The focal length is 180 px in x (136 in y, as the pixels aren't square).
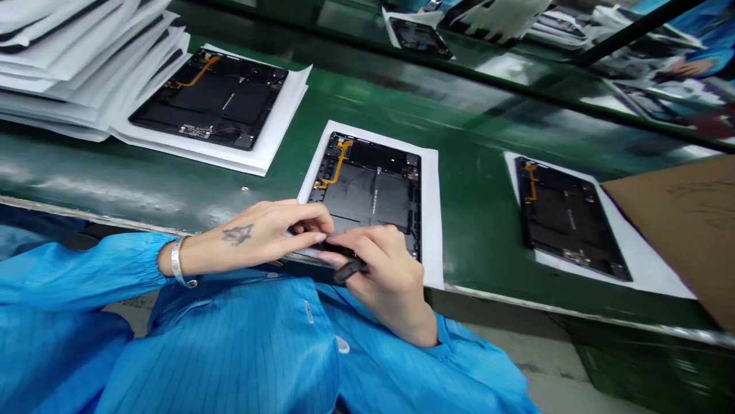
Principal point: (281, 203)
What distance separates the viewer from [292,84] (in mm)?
294

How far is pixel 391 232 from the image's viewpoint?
0.16 metres

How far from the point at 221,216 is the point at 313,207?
11.3 centimetres

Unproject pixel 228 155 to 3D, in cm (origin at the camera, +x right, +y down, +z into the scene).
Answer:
(-6.7, -8.0, 23.0)

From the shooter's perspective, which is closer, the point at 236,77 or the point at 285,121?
the point at 285,121

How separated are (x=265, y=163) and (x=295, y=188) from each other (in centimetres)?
5.8

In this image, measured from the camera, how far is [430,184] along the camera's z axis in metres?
0.27

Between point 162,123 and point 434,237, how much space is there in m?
0.40

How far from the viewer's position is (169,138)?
0.741 feet

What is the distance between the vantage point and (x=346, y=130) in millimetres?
296

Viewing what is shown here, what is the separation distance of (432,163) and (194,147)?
1.176 feet

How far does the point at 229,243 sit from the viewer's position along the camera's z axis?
0.471ft

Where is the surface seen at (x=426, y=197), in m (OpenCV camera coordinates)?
(0.207, -0.009, 0.261)

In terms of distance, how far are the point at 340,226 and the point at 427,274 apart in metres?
0.12

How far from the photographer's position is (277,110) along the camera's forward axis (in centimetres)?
26.6

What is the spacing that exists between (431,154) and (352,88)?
24.1cm

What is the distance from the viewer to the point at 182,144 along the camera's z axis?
0.743ft

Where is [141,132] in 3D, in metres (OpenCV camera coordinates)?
(-0.174, -0.115, 0.224)

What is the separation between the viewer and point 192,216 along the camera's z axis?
207mm
